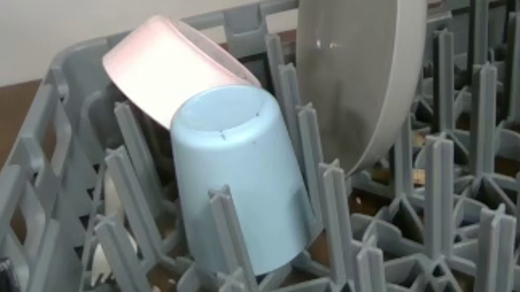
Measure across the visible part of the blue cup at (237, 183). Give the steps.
Physical size ≈ 10.1 cm
Edge pixels: (212, 88), (262, 272)
Apparent size = sqrt((262 - 212)^2 + (272 - 88)^2) = 191 px
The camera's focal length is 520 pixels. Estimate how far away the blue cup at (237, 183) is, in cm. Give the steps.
Distance = focal length * physical size / apparent size = 520 * 10.1 / 191 = 27.5 cm
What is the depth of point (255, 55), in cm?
44.3
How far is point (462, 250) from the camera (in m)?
0.285
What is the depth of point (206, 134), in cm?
25.4
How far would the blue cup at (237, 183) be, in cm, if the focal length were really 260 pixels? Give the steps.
Distance = focal length * physical size / apparent size = 260 * 10.1 / 191 = 13.7 cm
